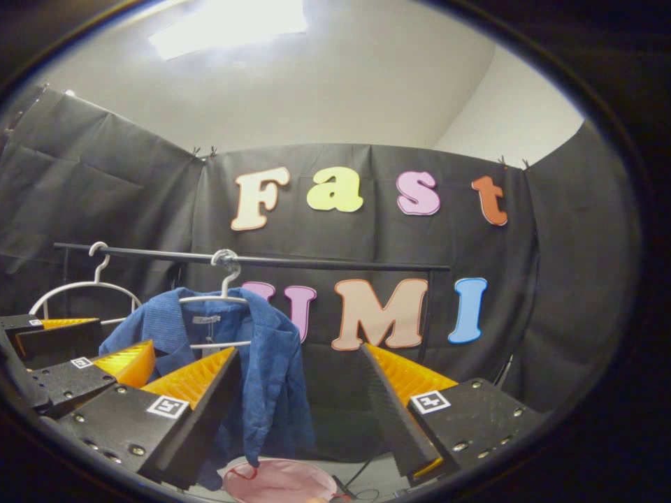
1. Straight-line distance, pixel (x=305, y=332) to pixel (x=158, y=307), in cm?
60.5cm
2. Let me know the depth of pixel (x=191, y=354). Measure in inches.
9.2in
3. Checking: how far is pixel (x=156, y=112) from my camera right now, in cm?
106.3cm
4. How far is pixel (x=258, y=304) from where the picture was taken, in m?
0.366m
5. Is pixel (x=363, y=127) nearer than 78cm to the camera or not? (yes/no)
No
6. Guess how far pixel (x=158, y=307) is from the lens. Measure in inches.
8.8in
